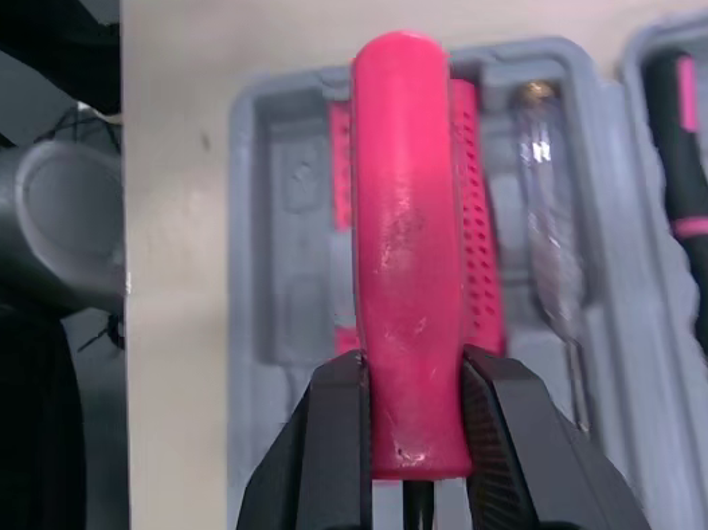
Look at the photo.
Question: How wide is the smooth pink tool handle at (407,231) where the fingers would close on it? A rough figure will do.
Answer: 0.02 m.

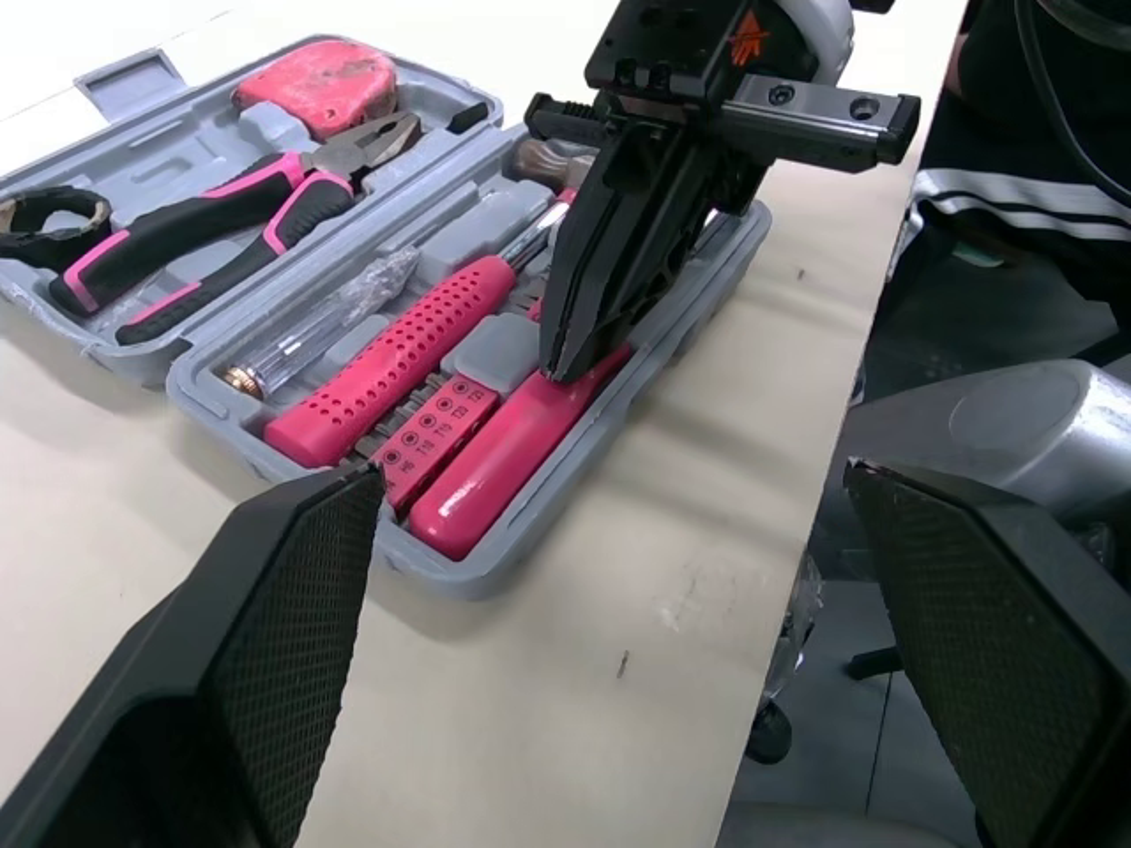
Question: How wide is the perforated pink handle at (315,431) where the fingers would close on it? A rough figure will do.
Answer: 0.02 m.

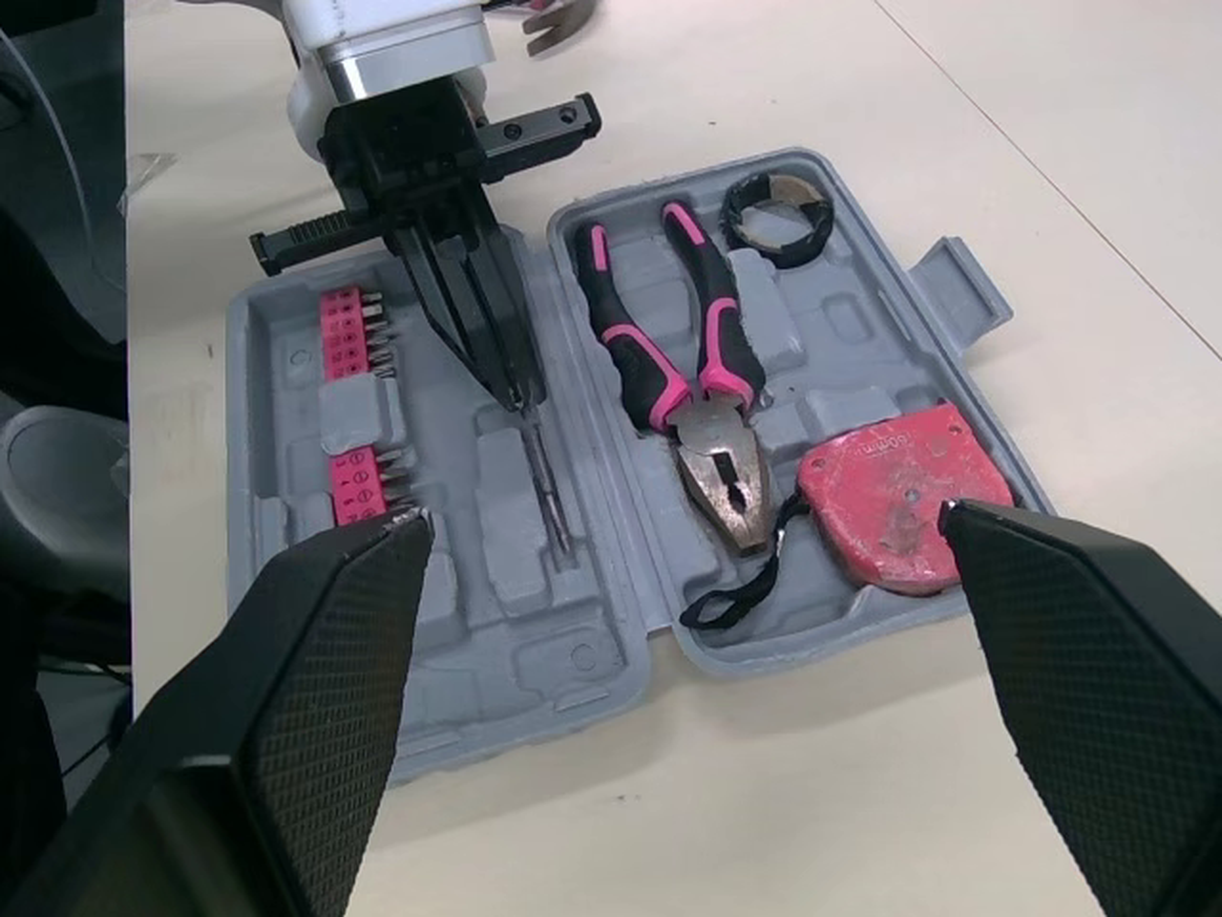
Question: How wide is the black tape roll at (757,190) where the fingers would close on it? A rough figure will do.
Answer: 0.04 m.

